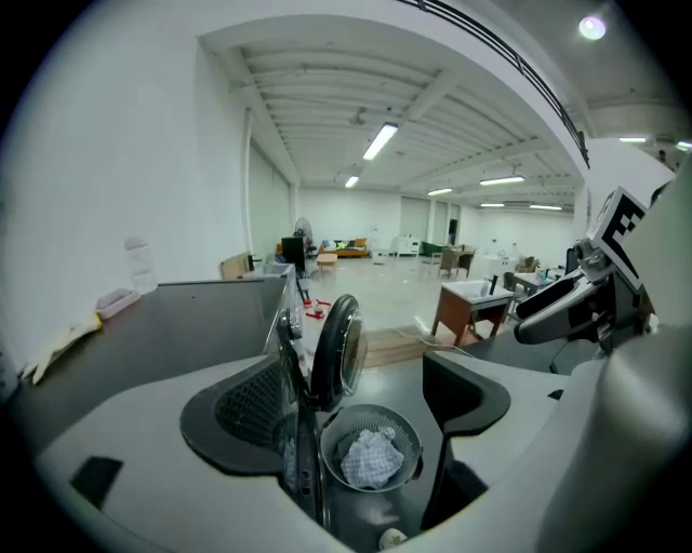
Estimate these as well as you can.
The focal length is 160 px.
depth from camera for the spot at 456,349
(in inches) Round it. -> 46 in from the camera.
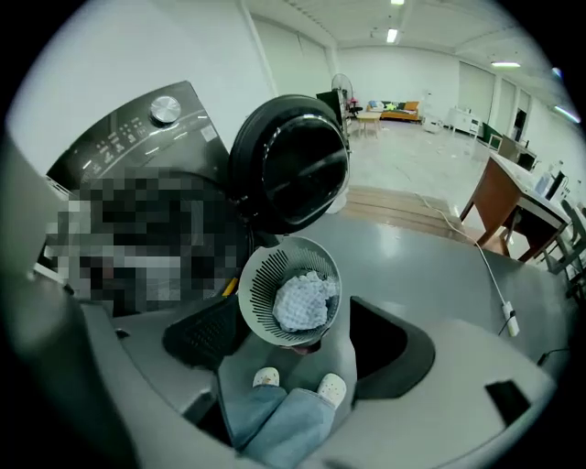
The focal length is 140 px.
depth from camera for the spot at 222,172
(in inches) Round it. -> 13 in from the camera.
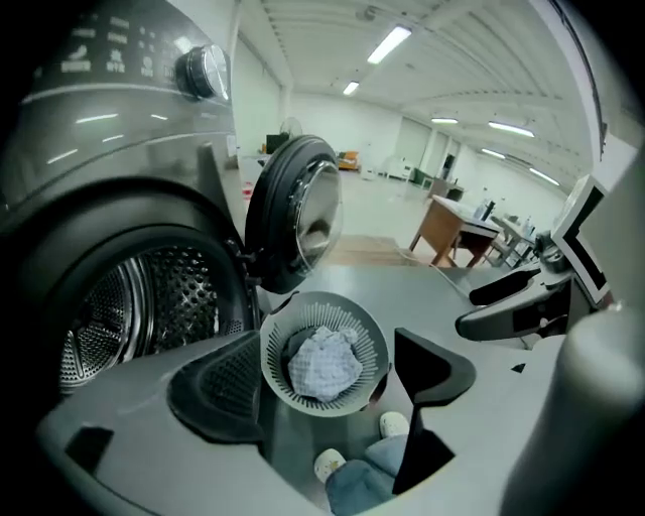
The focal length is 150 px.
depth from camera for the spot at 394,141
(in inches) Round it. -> 177 in from the camera.
